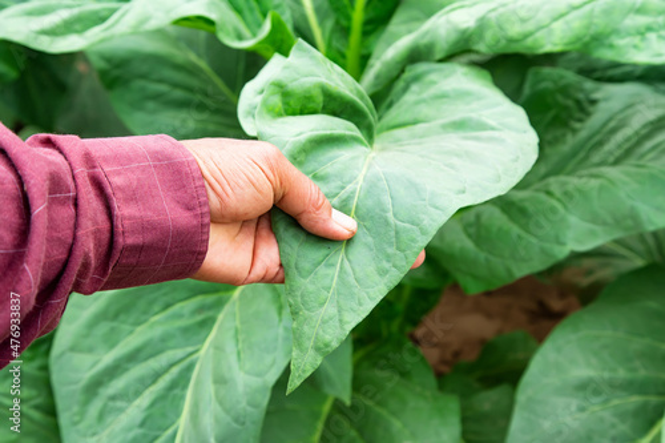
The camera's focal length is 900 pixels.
Find the depth of the large green leaf at (x=378, y=177). The distance between the lens and the large green leaf at (x=378, y=177) is 617 millimeters.
How far is the shirt cuff from where the picture was taken? The shirt cuff has a depth from the camera of 602 millimeters.
What's the range from the camera to the spot at (x=165, y=103)? The spot at (x=165, y=103) sits 901 millimeters from the camera.
What distance separates the spot at (x=156, y=178) from the camera? The distance from the camera to the spot at (x=156, y=178) comes out to 604 millimeters.
How far is the spot at (x=333, y=309) from where the picture was taken? From the lens, the spot at (x=333, y=309) is about 570 millimeters away.
the depth at the spot at (x=390, y=232)? The spot at (x=390, y=232) lies at roughly 591 millimeters from the camera.
